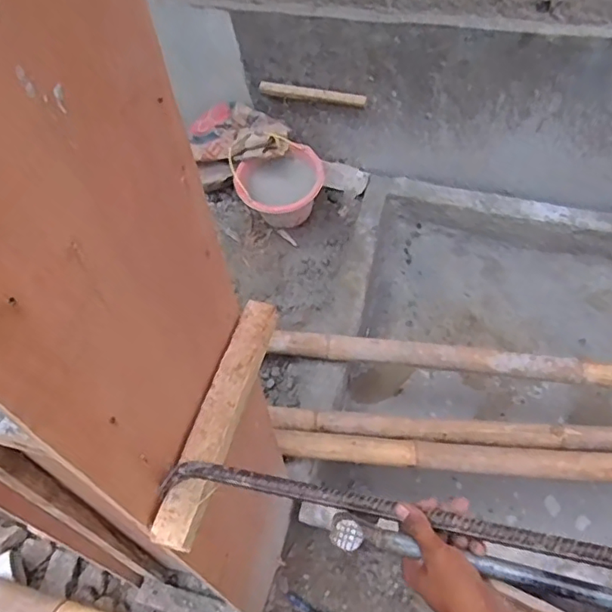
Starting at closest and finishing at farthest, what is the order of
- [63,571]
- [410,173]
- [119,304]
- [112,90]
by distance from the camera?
[112,90], [119,304], [63,571], [410,173]

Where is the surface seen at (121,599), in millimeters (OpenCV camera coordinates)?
(-486, 773, 1477)

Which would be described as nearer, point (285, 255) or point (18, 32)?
point (18, 32)

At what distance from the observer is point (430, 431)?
1.43 meters

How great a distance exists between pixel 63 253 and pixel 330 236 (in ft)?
5.25

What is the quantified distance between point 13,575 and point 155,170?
4.458ft

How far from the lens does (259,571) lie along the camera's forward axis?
141.7cm

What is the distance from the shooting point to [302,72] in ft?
6.18

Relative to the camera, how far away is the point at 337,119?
2.00 meters

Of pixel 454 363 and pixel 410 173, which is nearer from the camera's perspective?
pixel 454 363

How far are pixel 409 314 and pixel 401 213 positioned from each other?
39.9 cm

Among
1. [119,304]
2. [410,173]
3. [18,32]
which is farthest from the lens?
[410,173]

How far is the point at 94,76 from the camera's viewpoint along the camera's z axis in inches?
16.02

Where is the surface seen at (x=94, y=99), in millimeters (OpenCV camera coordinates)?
(-156, -152, 413)

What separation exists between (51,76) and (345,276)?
1.47 m

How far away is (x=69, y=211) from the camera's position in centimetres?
41.1

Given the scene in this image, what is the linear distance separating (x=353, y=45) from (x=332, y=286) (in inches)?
29.87

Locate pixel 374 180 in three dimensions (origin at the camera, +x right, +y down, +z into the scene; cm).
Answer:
(25.0, -45.6, 204.9)

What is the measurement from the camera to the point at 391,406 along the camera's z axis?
1.74 metres

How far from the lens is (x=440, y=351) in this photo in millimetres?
1530

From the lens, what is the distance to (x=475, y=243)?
206.3cm

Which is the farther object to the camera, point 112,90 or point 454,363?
point 454,363

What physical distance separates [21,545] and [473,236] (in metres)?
1.74
